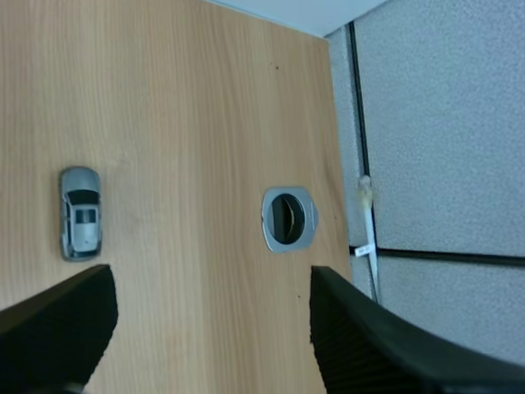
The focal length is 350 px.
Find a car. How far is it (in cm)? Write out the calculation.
Location: (80, 183)
Edge pixels: (79, 167), (82, 260)
Size in pixels = √((82 - 79)² + (260 - 167)²) = 93 px
Real size ≈ 6.7 cm
Distance = focal length · real size / size in pixels = 350 · 6.7 / 93 = 25.2 cm
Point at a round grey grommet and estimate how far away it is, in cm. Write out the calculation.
Location: (289, 211)
Edge pixels: (289, 187), (289, 251)
Size in pixels = 251 - 187 = 64 px
Real size ≈ 6.9 cm
Distance = focal length · real size / size in pixels = 350 · 6.9 / 64 = 37.7 cm
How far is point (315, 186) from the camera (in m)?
0.417
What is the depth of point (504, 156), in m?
0.310
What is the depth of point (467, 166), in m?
0.334
